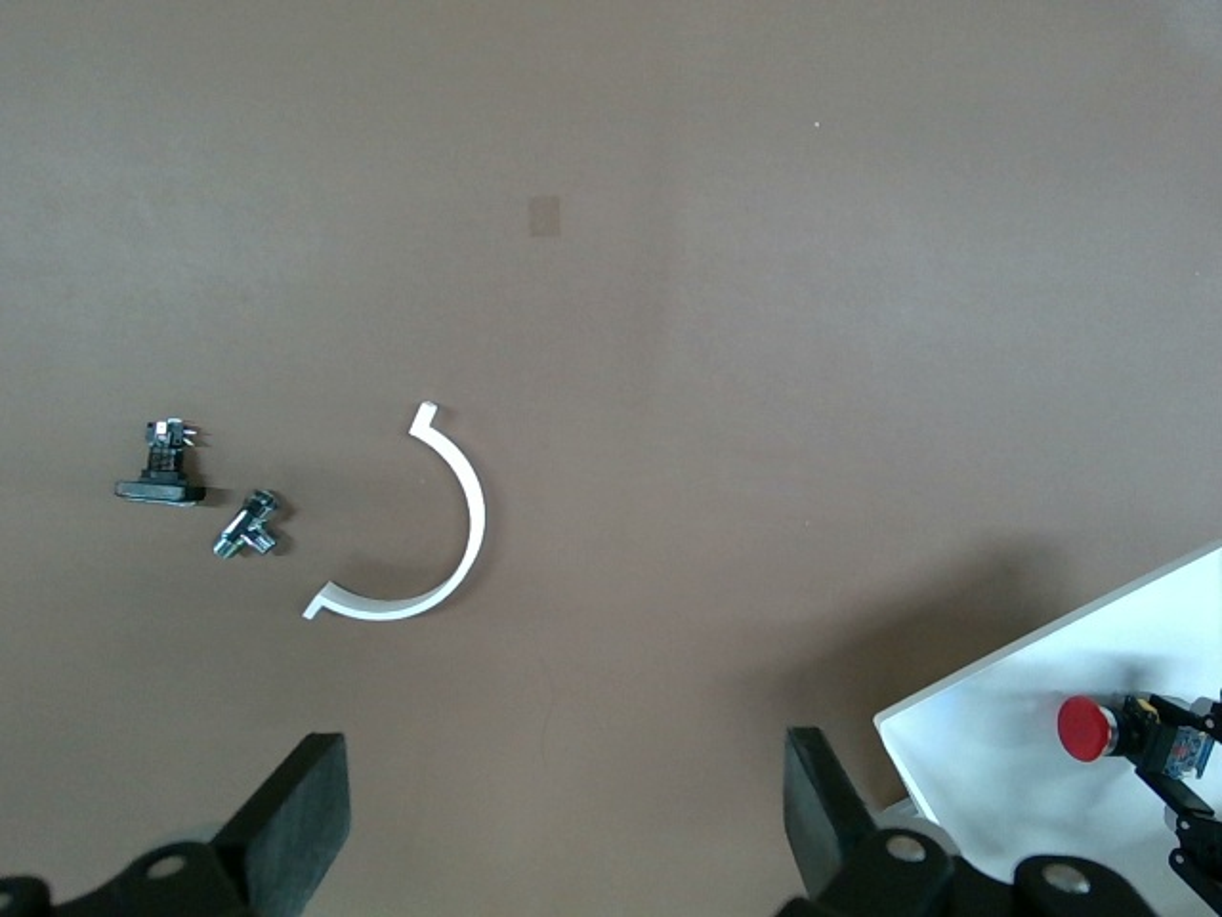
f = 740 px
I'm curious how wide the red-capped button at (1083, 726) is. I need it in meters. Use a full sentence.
In reality, the red-capped button at (1083, 726) is 0.033 m wide.
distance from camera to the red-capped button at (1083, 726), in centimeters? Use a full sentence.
In camera coordinates, the red-capped button at (1083, 726) has a depth of 44.4 cm.
